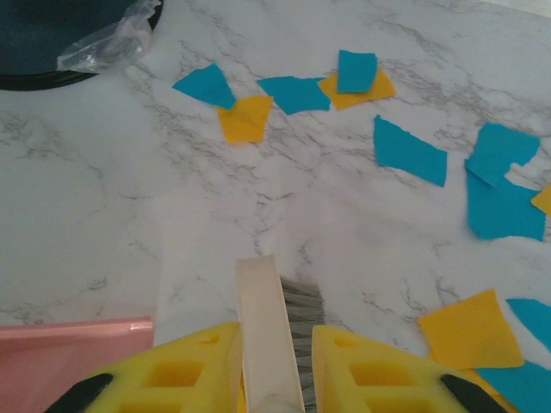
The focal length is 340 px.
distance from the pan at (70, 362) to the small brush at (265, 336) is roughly 19.3 centimetres
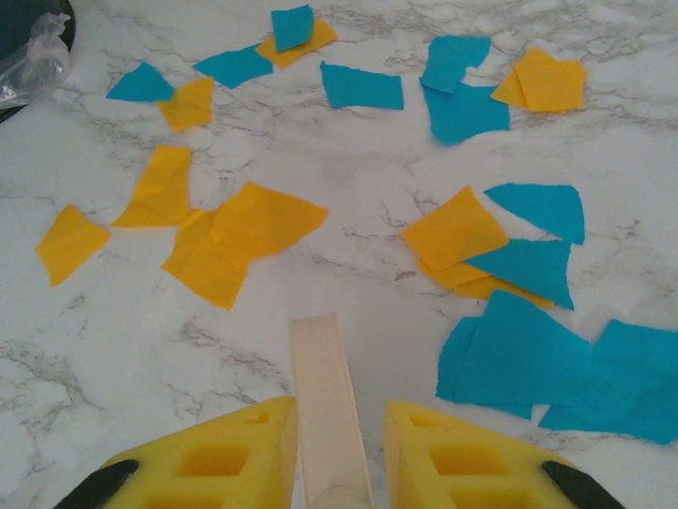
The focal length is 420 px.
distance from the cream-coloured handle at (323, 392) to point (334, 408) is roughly 0.7 centimetres
